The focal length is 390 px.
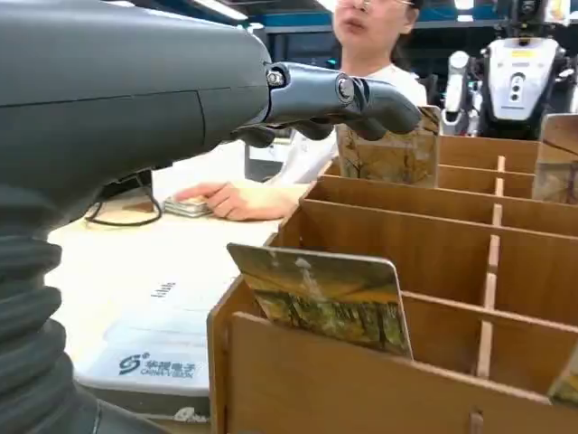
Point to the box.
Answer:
(476, 245)

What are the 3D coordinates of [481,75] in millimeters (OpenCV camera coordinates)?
(872, -641, 1672)

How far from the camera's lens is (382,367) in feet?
0.417

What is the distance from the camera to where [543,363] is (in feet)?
0.421

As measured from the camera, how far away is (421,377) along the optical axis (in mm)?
121

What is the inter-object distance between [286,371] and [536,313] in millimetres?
118

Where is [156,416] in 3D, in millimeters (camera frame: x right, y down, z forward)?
(-60, 92, 182)

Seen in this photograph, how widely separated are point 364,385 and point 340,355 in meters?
0.013

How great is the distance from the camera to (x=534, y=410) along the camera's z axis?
10.5cm

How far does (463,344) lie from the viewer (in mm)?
140

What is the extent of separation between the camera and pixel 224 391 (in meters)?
0.160

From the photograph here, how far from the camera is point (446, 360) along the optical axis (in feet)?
0.476

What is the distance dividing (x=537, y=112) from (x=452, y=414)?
1.884 m

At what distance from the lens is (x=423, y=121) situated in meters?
0.180

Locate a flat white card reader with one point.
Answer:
[155,363]
